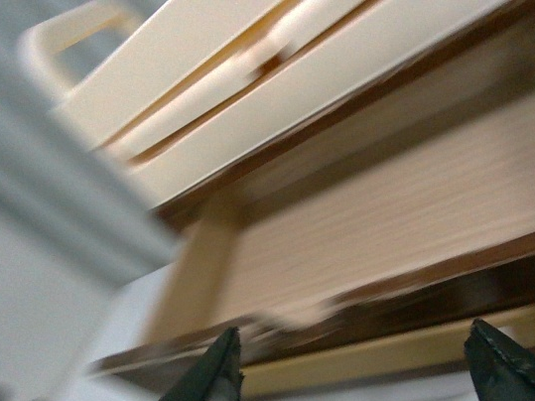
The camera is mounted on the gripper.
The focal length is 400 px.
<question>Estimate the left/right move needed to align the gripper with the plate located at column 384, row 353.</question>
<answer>Right by 2.8 cm</answer>
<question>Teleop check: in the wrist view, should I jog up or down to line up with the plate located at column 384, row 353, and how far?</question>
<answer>Down by 6.4 cm</answer>
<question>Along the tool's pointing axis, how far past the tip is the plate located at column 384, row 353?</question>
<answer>~5.5 cm</answer>
